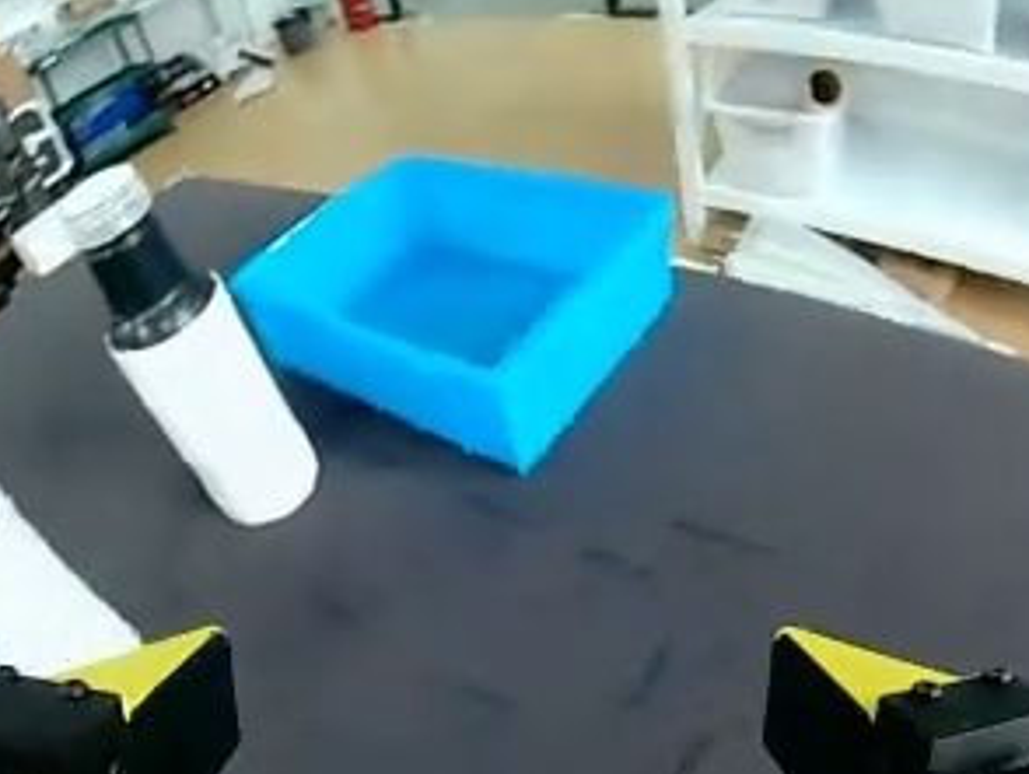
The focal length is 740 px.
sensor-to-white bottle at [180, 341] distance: 29.9 cm
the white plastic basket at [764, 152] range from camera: 151.1 cm
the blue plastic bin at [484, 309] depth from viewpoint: 48.1 cm
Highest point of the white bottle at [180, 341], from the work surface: 19.3 cm
